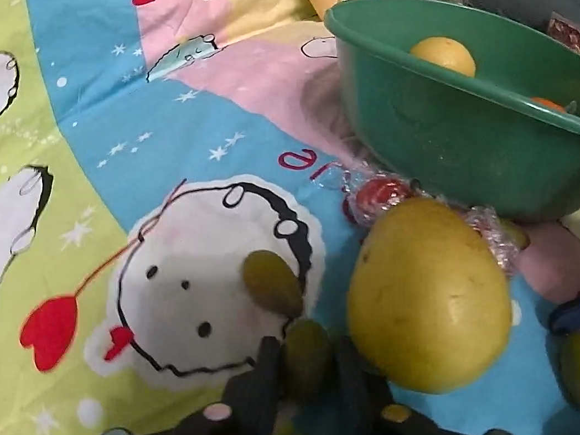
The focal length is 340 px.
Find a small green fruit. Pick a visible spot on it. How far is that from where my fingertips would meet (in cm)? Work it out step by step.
Where the fingertips would meet: pixel (314, 352), depth ≈ 13.1 cm
Small green fruit: pixel (306, 364), depth ≈ 10.8 cm
Forward = object depth − fingertip depth = 10.8 − 13.1 = -2.3 cm
Right of the fingertips ≈ -0.2 cm
Down from the fingertips ≈ -0.2 cm
Straight-line distance = √(forward² + right² + down²) = √((-2.3)² + (-0.2)² + (-0.2)²) = 2.3 cm
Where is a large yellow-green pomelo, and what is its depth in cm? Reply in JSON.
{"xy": [427, 300], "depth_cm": 8.2}
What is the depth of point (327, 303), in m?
0.136
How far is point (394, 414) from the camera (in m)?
0.078
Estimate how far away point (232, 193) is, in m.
0.174
